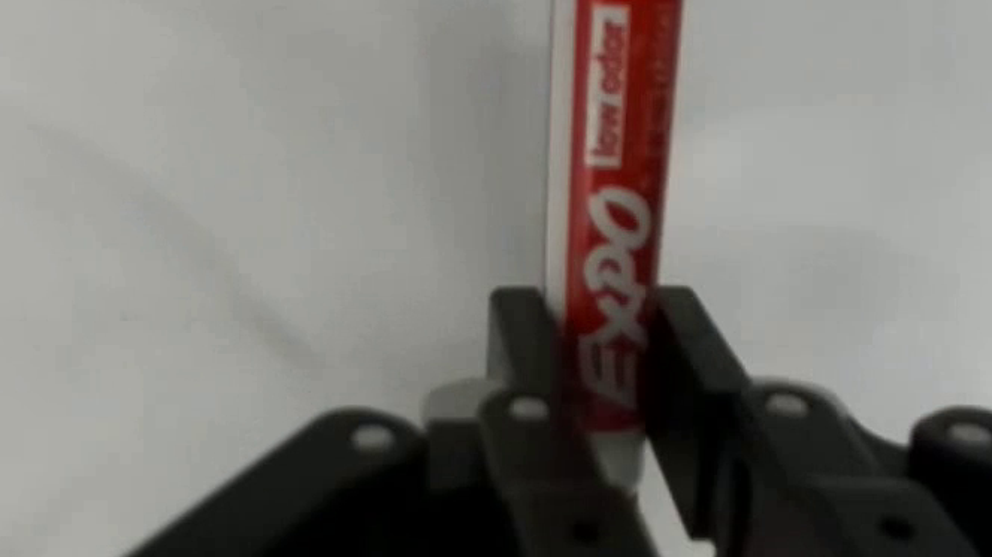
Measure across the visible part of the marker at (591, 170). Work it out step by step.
Real size ~ 1.6 cm
Edges: (548, 167), (666, 176)
Apparent size = sqrt((666 - 548)**2 + (176 - 167)**2) = 118 px
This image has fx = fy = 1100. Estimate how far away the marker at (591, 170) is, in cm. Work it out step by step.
Distance = focal length * real size / apparent size = 1100 * 1.6 / 118 = 14.9 cm
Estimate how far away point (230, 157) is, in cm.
23.6
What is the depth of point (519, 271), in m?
0.247
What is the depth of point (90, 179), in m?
0.236
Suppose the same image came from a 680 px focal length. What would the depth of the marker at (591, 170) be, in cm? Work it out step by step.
Distance = focal length * real size / apparent size = 680 * 1.6 / 118 = 9.2 cm
